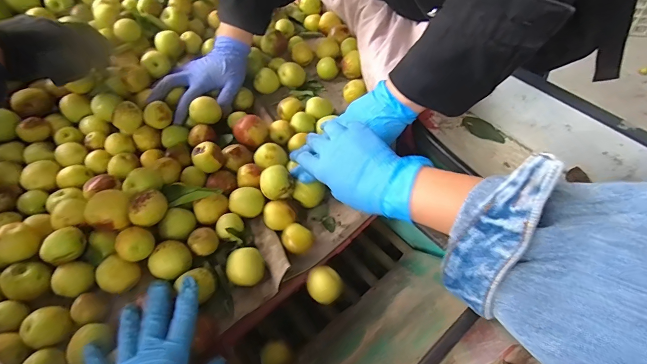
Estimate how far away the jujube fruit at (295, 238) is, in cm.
38.1
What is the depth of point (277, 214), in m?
0.383
